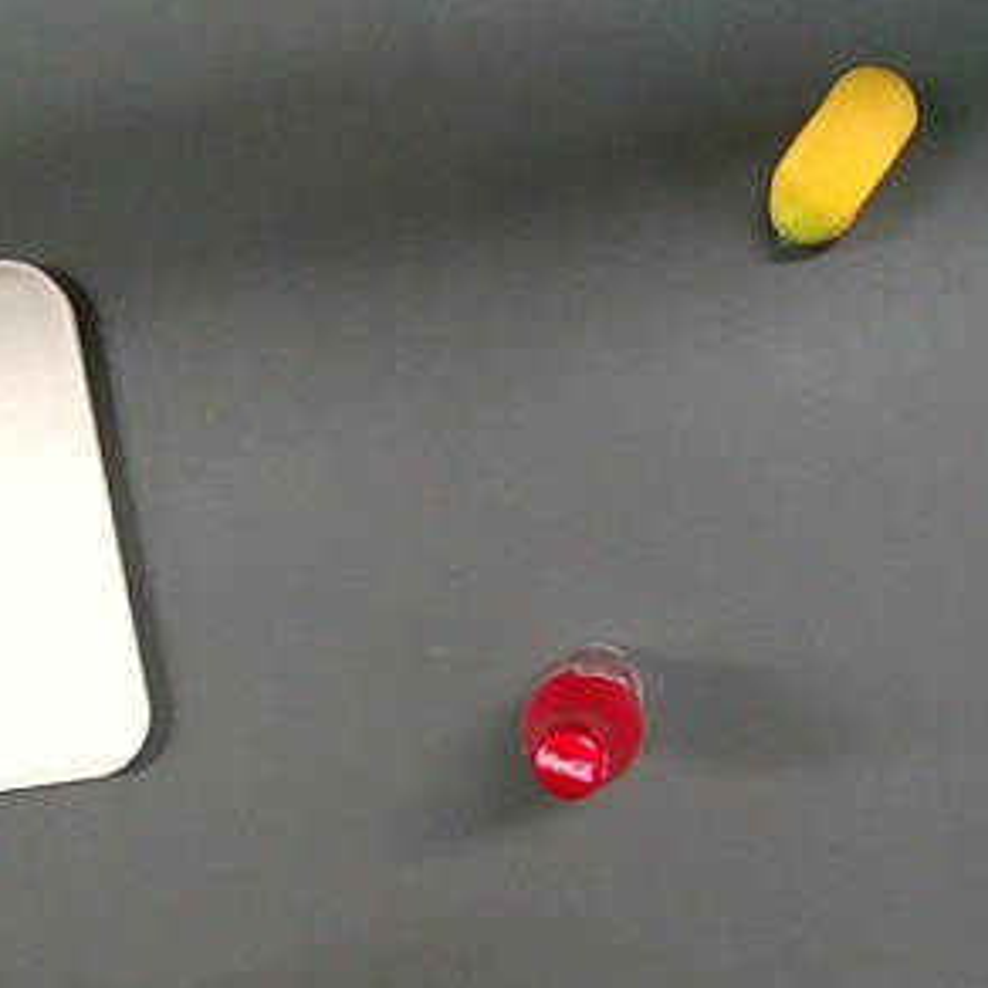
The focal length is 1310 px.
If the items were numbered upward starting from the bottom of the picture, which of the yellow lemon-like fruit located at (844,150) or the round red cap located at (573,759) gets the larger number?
the yellow lemon-like fruit

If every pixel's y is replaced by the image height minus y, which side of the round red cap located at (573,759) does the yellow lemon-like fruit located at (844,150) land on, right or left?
right

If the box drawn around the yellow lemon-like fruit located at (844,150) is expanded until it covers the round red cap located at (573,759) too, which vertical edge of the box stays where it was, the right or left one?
right

